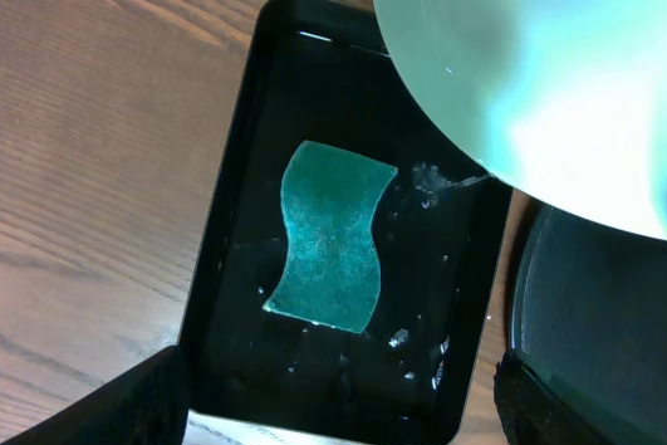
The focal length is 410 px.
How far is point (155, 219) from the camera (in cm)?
28.2
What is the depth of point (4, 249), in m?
0.271
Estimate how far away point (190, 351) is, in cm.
26.7
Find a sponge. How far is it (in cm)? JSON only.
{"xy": [330, 239], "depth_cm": 28.9}
